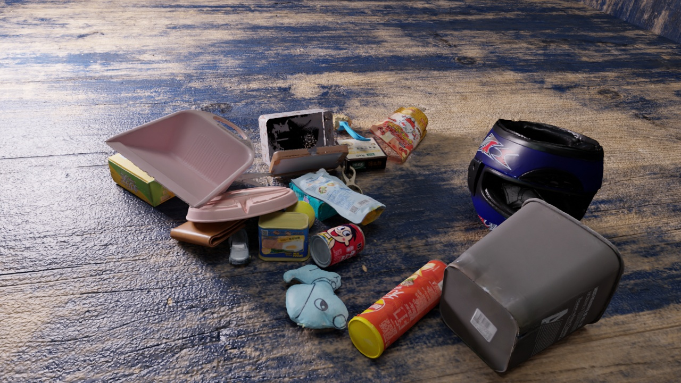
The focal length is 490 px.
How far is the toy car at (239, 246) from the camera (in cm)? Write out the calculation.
Edge pixels: (238, 230), (241, 264)
Actual span parallel to the image plane ≈ 6.7 cm
Span in the image = √((241 − 238)² + (264 − 230)²) = 34 px
Distance = focal length × actual span / span in the image = 490 × 6.7 / 34 = 96.6 cm
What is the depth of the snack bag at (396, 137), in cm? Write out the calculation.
Edge pixels: (420, 110), (386, 144)
Actual span parallel to the image plane ≈ 13.4 cm
Span in the image = √((420 − 386)² + (144 − 110)²) = 48 px
Distance = focal length × actual span / span in the image = 490 × 13.4 / 48 = 136.8 cm
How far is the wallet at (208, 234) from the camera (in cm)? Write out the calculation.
Edge pixels: (170, 231), (241, 228)
Actual span parallel to the image plane ≈ 14.2 cm
Span in the image = √((241 − 170)² + (231 − 228)²) = 71 px
Distance = focal length × actual span / span in the image = 490 × 14.2 / 71 = 98.0 cm
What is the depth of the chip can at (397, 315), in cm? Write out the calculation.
Edge pixels: (355, 347), (446, 264)
Actual span parallel to the image plane ≈ 21.0 cm
Span in the image = √((446 − 355)² + (347 − 264)²) = 123 px
Distance = focal length × actual span / span in the image = 490 × 21.0 / 123 = 83.7 cm
